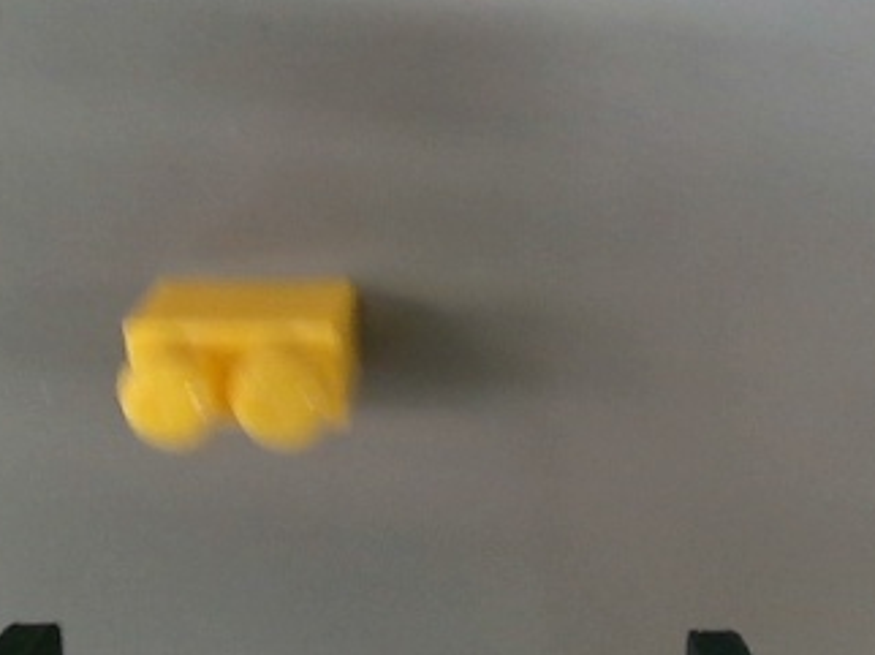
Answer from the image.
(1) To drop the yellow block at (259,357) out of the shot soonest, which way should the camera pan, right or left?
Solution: right
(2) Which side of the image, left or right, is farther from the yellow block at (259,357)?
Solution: right
